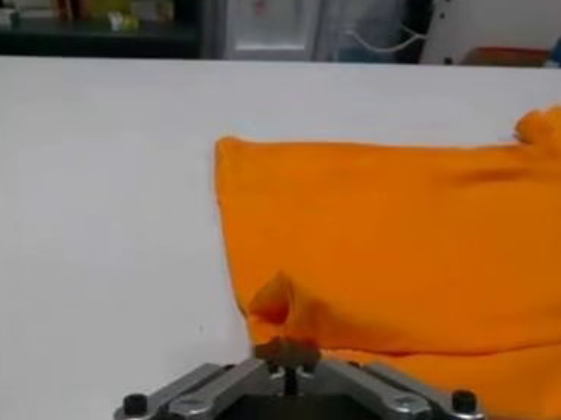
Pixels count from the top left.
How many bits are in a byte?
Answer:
Eight bits
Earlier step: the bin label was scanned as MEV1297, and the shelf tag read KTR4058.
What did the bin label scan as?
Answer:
The bin label was scanned as MEV1297.
Where along the depth axis is the point at 415,43, counting from the camera?
Answer:
184.0 centimeters
what is distance of the point at 558,67 to the camera
Answer:
202.3 centimeters
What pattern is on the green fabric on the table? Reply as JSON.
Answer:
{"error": "The fabric on the table is orange, not green, and it looks plain."}
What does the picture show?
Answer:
A gripper is over a white table with a piece of orange fabric lying on it, and some blurry items are in the background.
Range to the shirt at 468,253?
Answer:
38.3 centimeters
